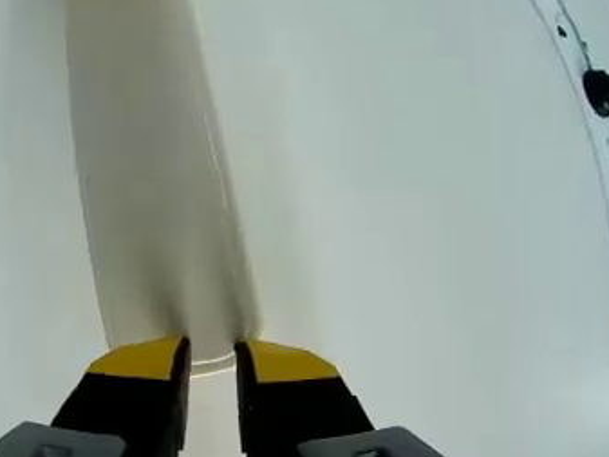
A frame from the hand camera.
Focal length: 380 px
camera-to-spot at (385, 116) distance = 17.5 cm.
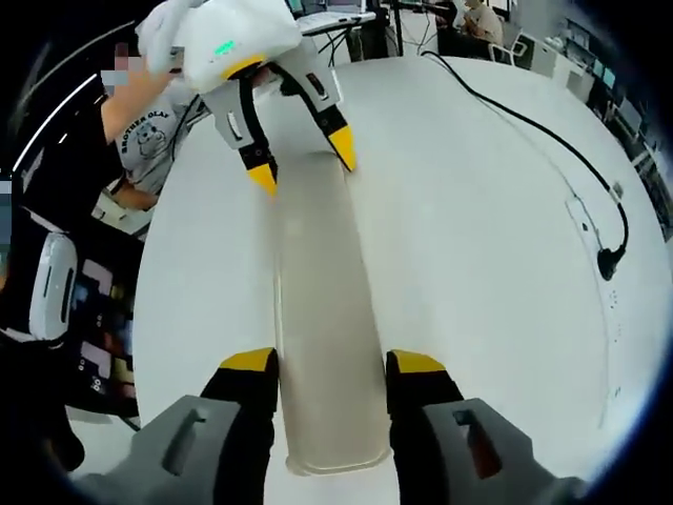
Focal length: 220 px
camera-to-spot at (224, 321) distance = 17.3 cm.
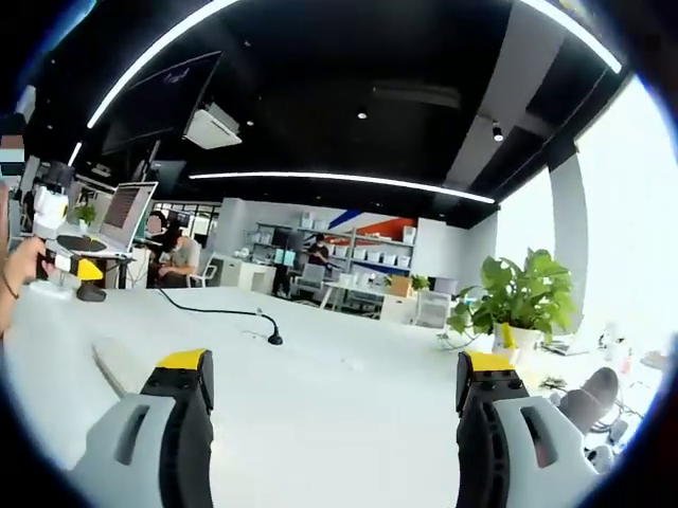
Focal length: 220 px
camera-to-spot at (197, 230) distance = 512.3 cm.
